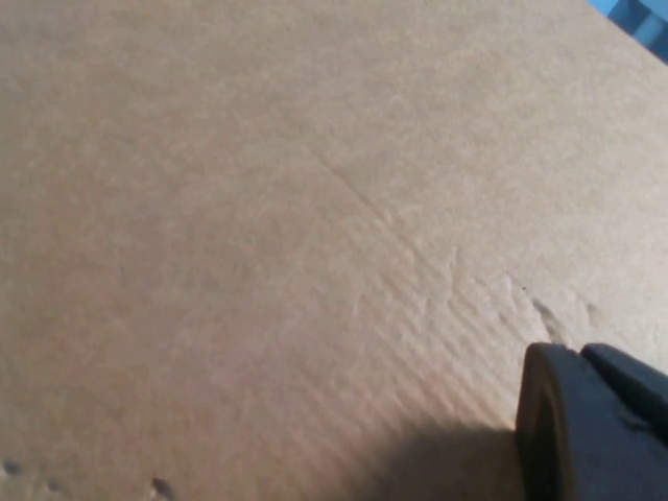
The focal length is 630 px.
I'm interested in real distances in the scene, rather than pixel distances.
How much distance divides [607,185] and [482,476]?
0.102 meters

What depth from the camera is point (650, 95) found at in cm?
21.6

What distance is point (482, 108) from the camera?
0.181 metres

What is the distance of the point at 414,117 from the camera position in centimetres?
16.8

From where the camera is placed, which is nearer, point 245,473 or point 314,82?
point 245,473

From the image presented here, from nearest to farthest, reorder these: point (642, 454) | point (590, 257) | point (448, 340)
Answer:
point (642, 454), point (448, 340), point (590, 257)

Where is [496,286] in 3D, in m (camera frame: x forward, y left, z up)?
(0.142, -0.038, -0.006)

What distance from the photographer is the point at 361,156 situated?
0.499 feet

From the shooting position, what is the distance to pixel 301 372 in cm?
11.2

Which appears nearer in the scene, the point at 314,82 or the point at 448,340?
the point at 448,340

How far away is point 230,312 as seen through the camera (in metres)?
0.115

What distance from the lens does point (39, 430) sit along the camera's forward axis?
9.3 centimetres

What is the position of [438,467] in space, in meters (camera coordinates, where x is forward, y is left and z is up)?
(0.111, -0.020, -0.037)

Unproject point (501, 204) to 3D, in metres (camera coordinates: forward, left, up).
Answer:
(0.159, -0.044, 0.014)

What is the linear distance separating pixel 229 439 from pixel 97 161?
61 millimetres

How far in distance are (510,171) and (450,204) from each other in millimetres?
26

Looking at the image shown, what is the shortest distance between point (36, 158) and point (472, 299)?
9.2 cm

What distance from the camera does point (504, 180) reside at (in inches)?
6.51

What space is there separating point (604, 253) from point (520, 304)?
0.036m

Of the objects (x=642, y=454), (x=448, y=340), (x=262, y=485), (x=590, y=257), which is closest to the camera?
(x=642, y=454)

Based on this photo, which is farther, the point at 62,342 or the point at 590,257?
the point at 590,257

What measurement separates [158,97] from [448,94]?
8.2 centimetres

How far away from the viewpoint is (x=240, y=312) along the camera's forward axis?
115 mm
